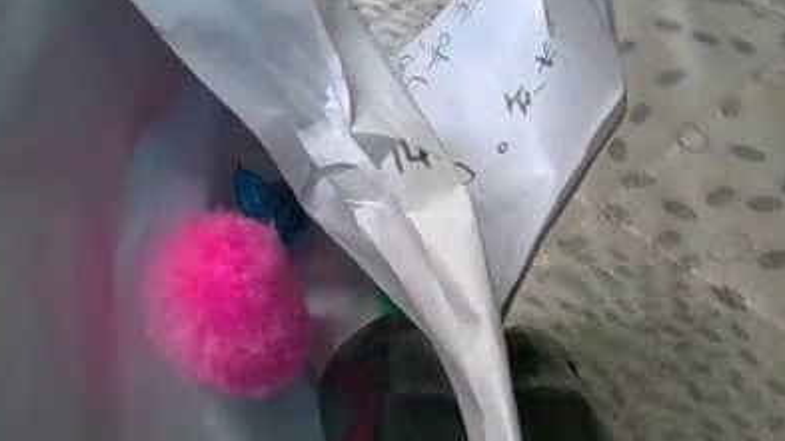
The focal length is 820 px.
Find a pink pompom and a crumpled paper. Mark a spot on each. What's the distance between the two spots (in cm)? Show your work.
Pink pompom: at (226, 302), depth ≈ 9.8 cm
Crumpled paper: at (352, 112), depth ≈ 8.4 cm
Offset across the image ≈ 2.5 cm
Depth offset = 9.8 - 8.4 = 1.4 cm
Distance = √(offset across the image² + depth offset²) = √(2.5² + 1.4²) = 2.9 cm
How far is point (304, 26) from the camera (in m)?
0.084
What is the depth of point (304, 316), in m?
0.103
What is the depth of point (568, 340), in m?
0.183
